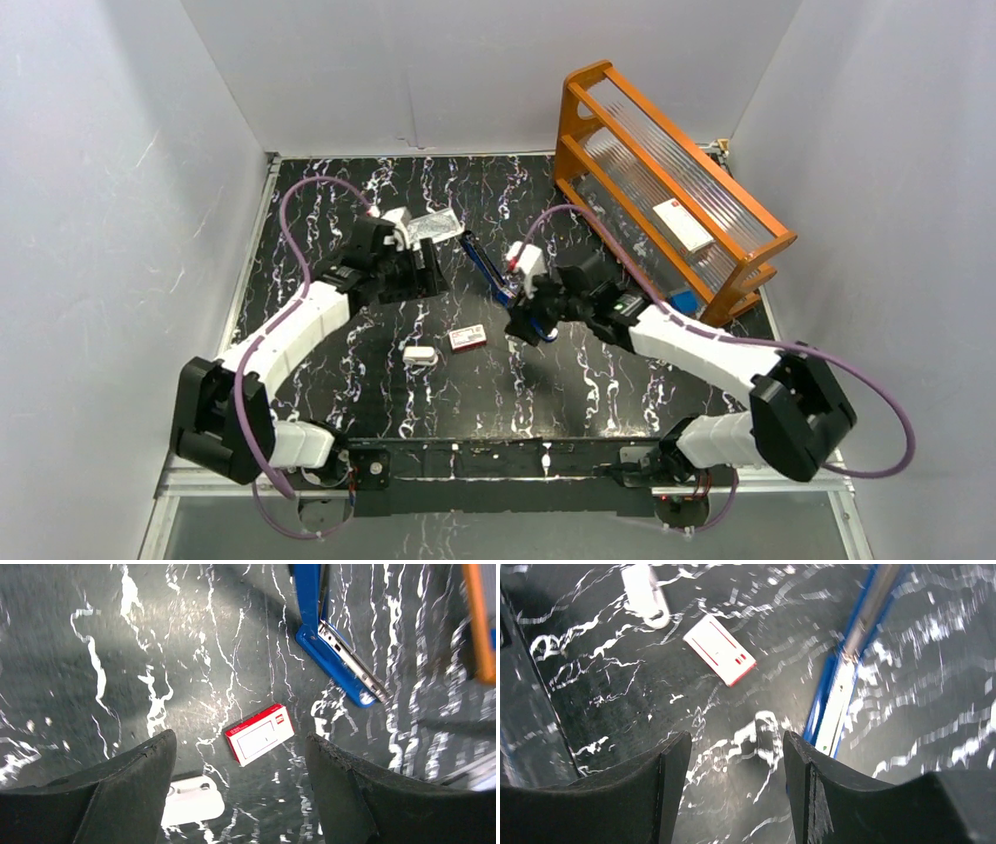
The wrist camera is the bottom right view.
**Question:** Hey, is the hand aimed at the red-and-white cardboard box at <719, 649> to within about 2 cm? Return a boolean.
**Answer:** false

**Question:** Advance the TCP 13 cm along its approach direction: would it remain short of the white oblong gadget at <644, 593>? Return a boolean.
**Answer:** true

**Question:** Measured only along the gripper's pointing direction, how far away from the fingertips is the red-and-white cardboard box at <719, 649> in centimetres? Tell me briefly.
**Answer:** Looks like 12.5 cm.

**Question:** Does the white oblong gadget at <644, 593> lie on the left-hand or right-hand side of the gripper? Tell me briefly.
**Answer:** Left.

